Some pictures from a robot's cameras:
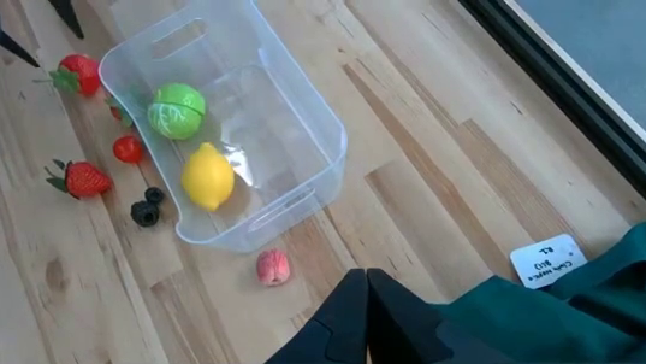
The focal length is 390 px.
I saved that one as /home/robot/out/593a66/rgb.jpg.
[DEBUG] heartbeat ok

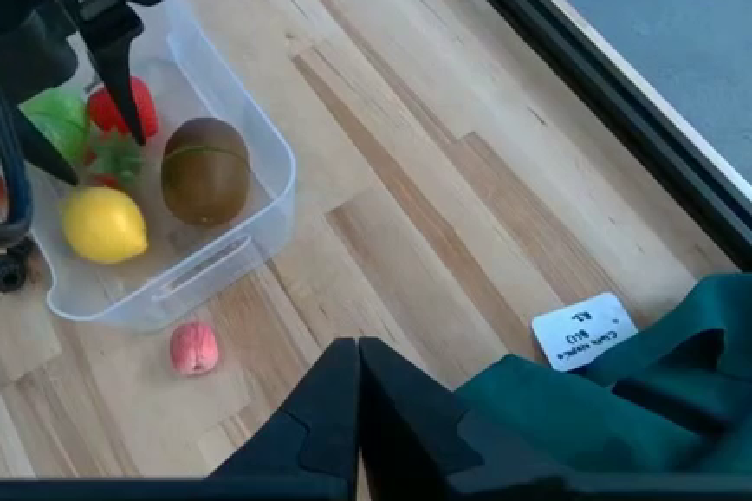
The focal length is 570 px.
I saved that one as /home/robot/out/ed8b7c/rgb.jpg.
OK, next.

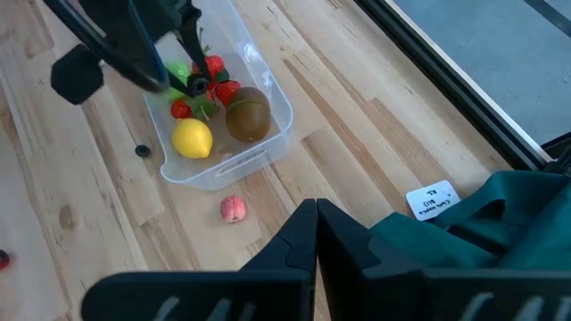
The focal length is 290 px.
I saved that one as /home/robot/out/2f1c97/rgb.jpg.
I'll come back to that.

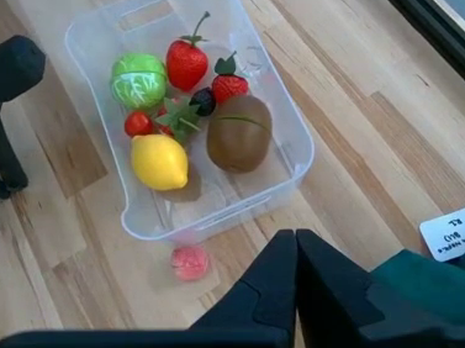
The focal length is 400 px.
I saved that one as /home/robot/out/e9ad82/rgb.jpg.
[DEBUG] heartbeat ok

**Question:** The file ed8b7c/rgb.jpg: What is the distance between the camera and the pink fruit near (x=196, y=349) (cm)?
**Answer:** 32.7 centimeters

